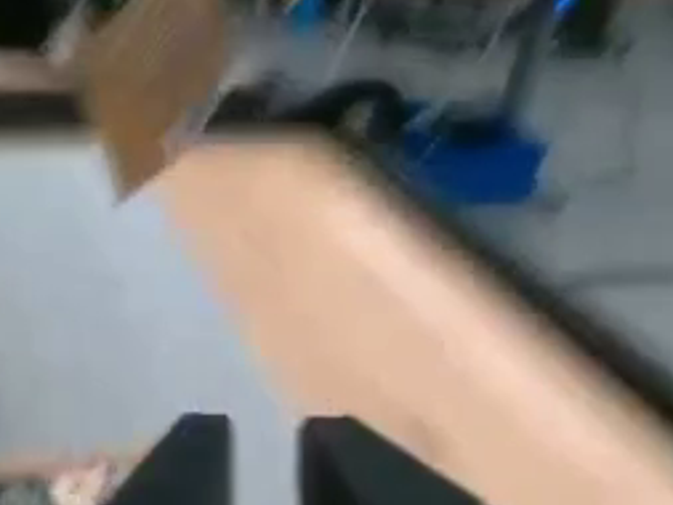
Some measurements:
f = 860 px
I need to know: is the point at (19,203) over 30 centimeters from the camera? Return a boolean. True
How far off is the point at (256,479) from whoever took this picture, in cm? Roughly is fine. 33 centimeters.
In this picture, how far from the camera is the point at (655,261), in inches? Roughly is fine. 110 inches.
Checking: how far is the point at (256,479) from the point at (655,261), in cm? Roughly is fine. 264 centimeters.
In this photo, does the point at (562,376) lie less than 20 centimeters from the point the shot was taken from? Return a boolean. False
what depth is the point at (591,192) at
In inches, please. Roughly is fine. 127 inches.
